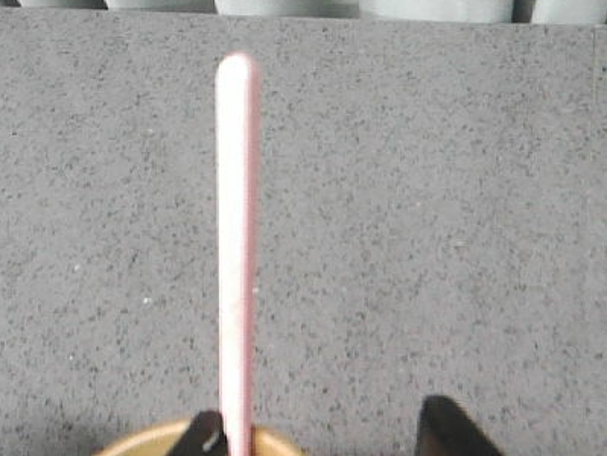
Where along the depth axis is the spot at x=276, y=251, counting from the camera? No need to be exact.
About 38 cm.

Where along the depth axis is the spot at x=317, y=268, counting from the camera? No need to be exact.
About 37 cm.

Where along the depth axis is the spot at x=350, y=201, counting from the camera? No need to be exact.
About 39 cm.

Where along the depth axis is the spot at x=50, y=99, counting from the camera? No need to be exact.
About 47 cm.

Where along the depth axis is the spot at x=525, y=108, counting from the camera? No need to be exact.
About 41 cm.

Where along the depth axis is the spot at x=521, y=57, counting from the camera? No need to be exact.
About 43 cm.

